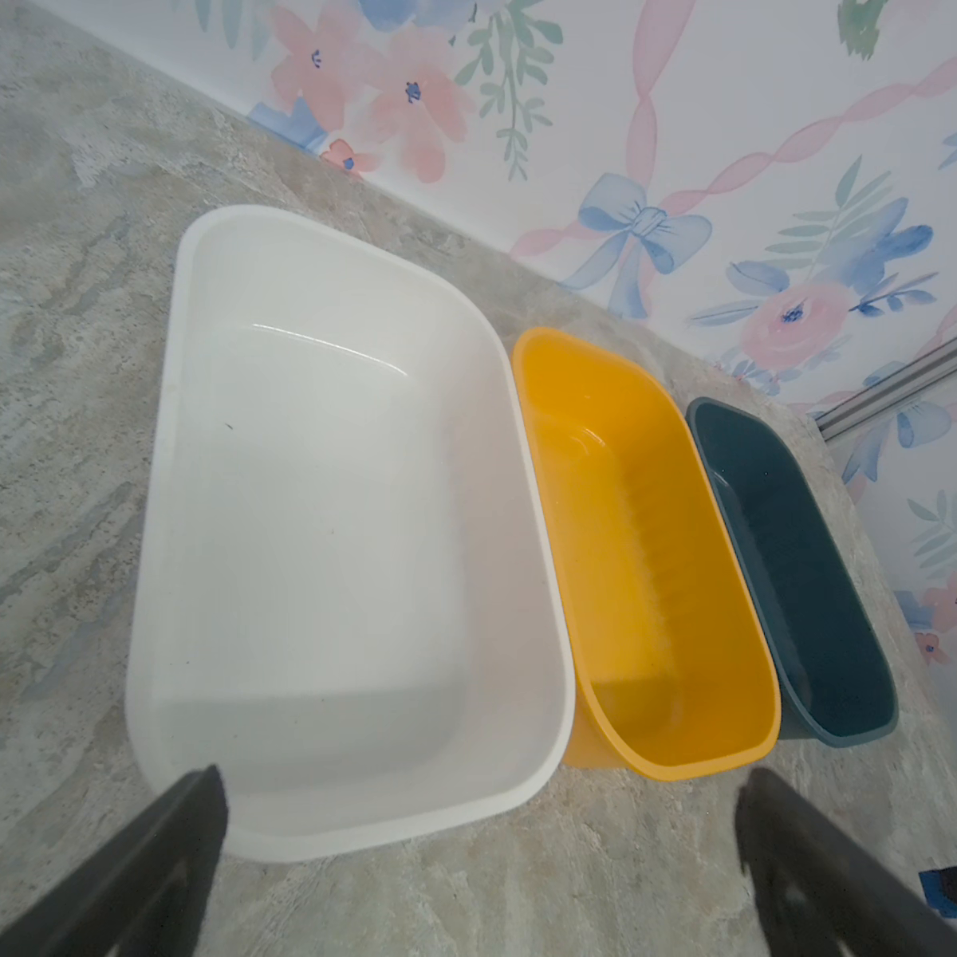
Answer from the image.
Q: With x increasing rightward, is the step dx from the image centre to the yellow-orange tub at (638, 513) positive?
A: yes
Q: If the wrist turned the camera toward the white tub at (190, 248), would it be turning right or left?
A: left
